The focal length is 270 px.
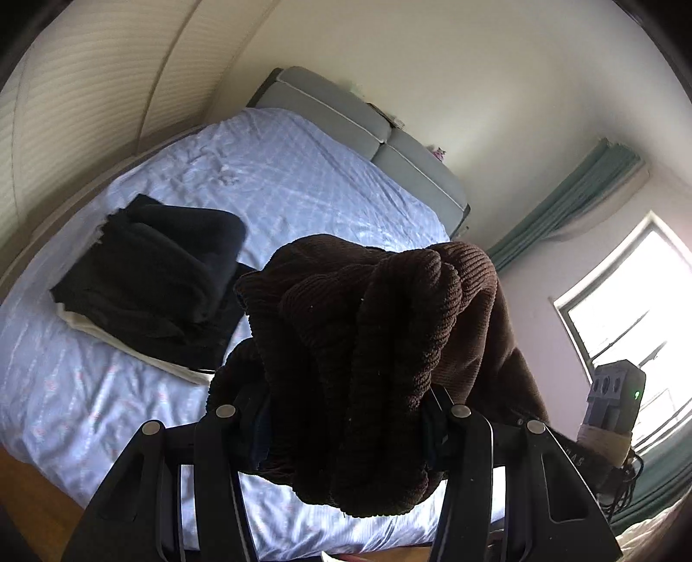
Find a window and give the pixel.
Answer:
(627, 303)

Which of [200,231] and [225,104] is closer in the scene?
[200,231]

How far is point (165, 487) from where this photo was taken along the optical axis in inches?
1.73

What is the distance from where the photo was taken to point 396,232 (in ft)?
4.368

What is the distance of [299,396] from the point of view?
0.299 feet

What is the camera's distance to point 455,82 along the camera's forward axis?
4.900 feet

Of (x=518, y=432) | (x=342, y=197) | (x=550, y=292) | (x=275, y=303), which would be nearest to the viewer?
(x=518, y=432)

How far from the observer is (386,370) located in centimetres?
8.1

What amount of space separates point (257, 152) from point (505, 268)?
2.298m

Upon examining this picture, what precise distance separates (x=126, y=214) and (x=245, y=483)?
0.508 metres

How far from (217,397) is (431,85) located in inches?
92.32

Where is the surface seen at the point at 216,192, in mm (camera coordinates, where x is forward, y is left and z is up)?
(696, 374, 301)

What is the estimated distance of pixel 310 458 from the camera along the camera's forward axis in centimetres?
8.9

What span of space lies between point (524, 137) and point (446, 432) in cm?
272.6

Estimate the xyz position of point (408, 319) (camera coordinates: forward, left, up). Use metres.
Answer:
(0.079, -0.021, -0.008)

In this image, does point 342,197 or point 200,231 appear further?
point 342,197

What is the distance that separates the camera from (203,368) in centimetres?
36.8

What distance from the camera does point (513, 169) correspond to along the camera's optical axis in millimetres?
1916
